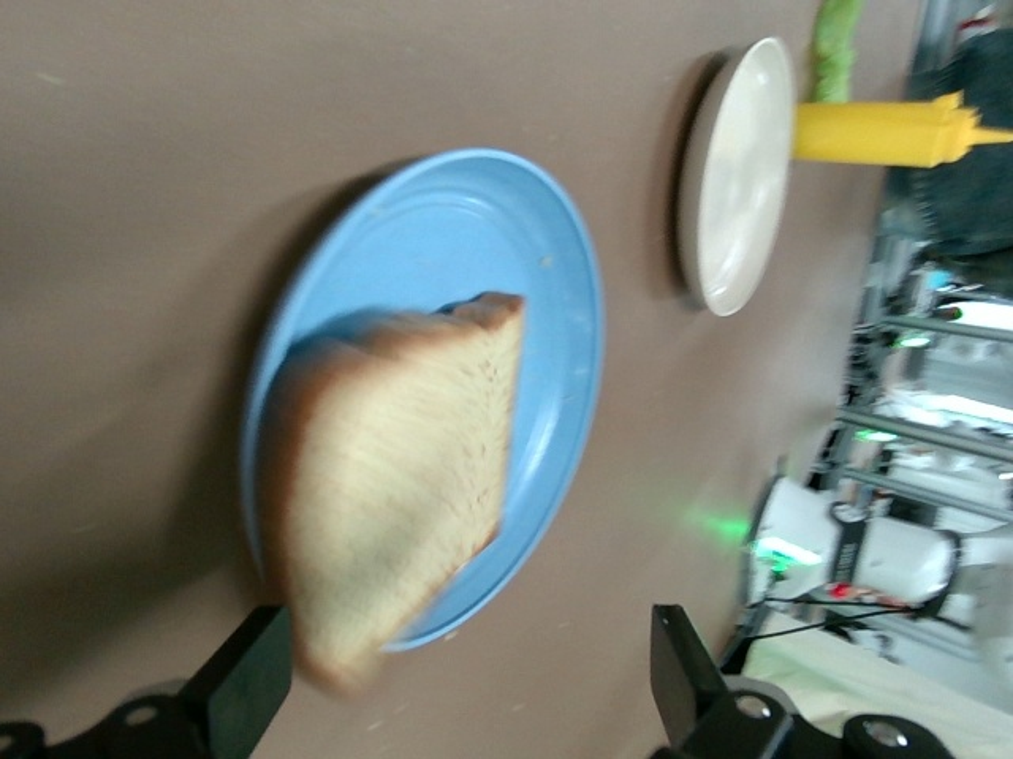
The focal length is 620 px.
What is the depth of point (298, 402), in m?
0.165
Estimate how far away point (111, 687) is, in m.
0.178
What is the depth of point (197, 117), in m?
0.161
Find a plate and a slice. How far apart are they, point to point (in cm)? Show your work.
Plate: at (477, 220), depth ≈ 24.9 cm
Slice: at (396, 475), depth ≈ 19.7 cm
Difference in the image plane ≈ 9.9 cm
Depth difference = 24.9 - 19.7 = 5.2 cm
Total distance = √(difference in the image plane² + depth difference²) = √(9.9² + 5.2²) = 11.2 cm
